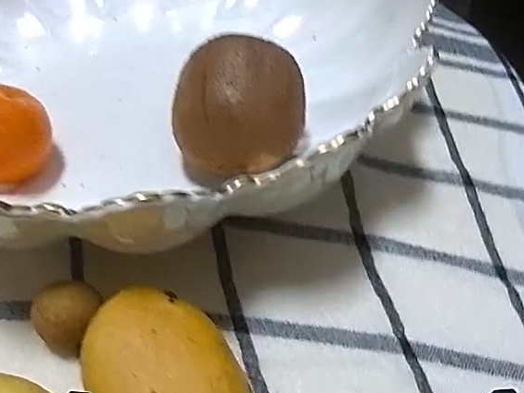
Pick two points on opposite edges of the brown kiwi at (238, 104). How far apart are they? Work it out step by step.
True size ≈ 5.6 cm
Edge pixels: (172, 123), (304, 87)
Size in pixels = √((304 - 172)² + (123 - 87)²) = 137 px
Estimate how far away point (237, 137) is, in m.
0.213
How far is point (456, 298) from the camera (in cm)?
22.5
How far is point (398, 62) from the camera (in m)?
0.238
